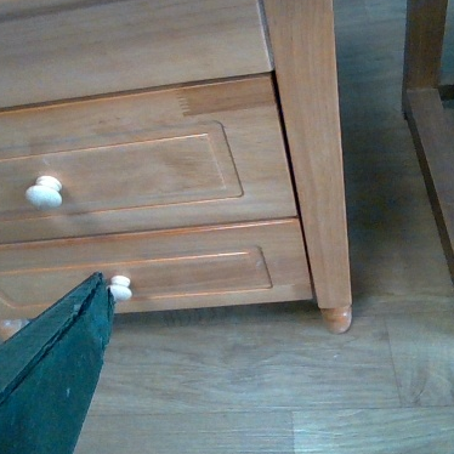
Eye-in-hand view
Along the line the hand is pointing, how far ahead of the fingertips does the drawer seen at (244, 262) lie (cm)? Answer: 27.9
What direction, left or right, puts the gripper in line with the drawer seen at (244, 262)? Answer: left
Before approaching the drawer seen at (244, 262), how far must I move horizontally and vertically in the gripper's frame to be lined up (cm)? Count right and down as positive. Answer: -2.1, 22.9
